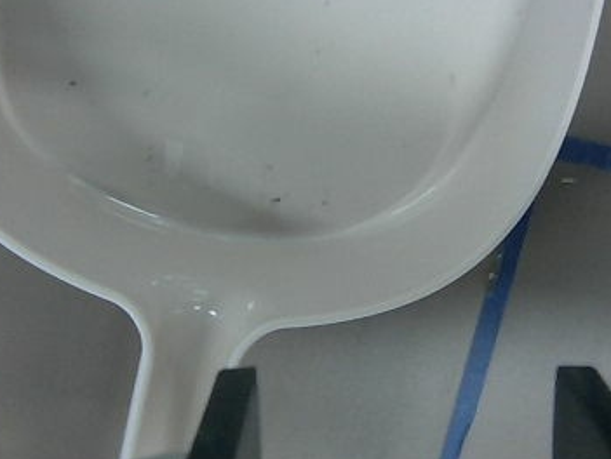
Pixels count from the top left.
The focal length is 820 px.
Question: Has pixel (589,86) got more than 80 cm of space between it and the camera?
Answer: no

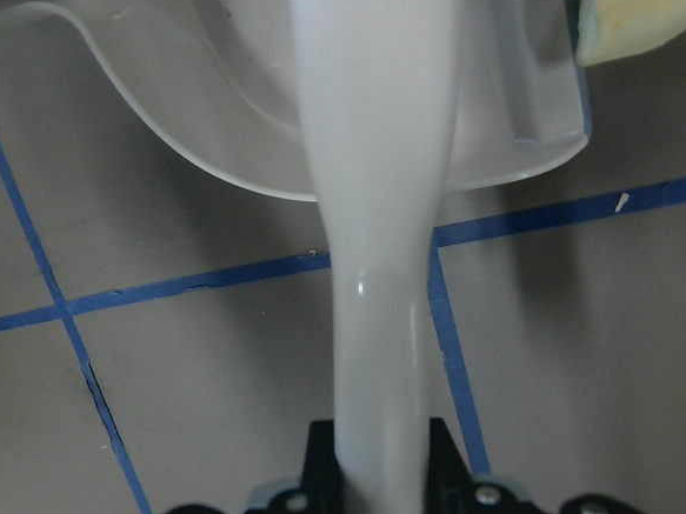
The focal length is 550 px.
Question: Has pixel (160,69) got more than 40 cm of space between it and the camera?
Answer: no

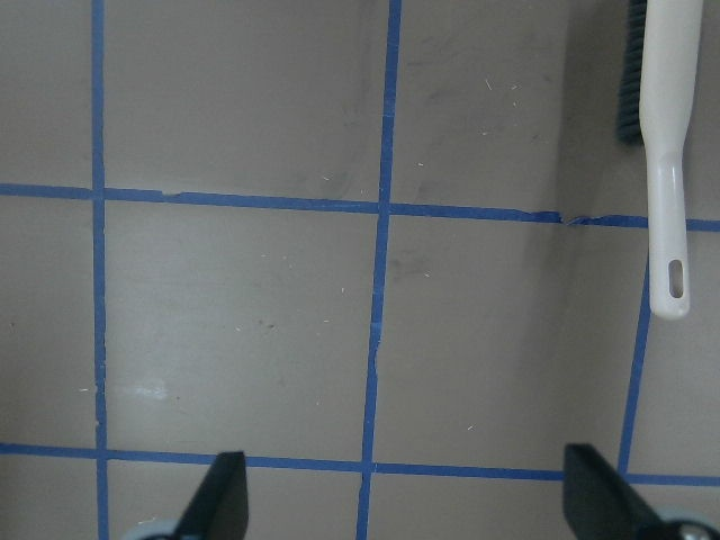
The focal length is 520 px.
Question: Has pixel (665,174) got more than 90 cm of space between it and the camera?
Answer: no

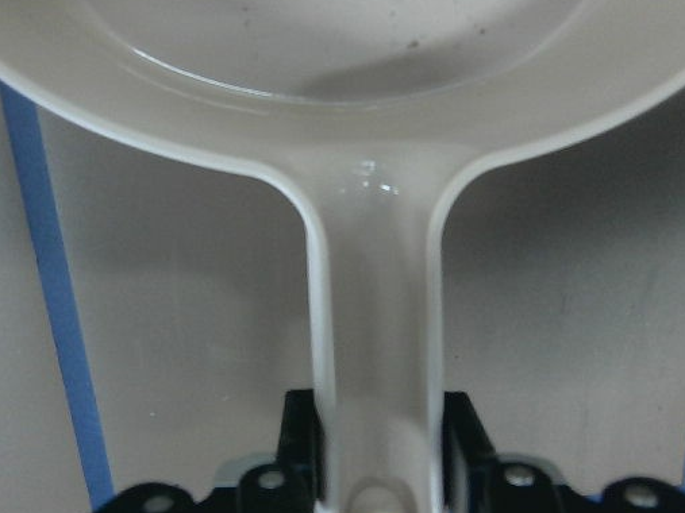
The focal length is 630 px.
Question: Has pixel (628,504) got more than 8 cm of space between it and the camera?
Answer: yes

